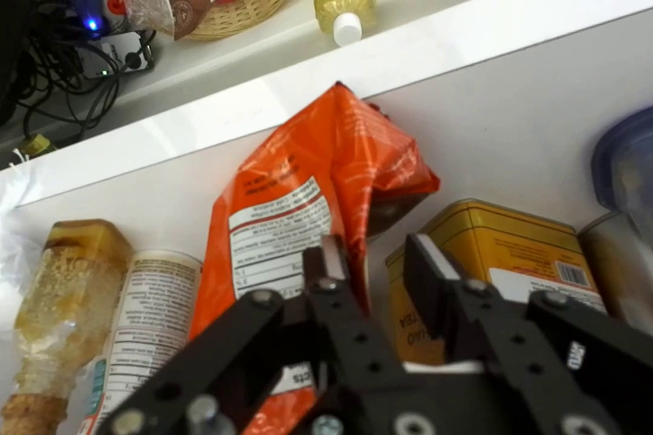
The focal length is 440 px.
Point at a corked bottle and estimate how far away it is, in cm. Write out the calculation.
Pixel: (71, 298)
Opposite edges: (18, 314), (102, 347)
Size in the image = √((102 − 18)² + (347 − 314)²) = 90 px
Actual size ≈ 4.8 cm
Distance from the camera = focal length × actual size ÷ size in the image = 440 × 4.8 ÷ 90 = 23.5 cm
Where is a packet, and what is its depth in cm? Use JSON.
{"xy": [335, 177], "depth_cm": 17.1}
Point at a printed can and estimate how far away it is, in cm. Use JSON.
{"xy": [515, 249], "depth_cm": 23.6}
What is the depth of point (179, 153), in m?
0.23
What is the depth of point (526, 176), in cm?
23.0
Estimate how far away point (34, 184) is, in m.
0.27
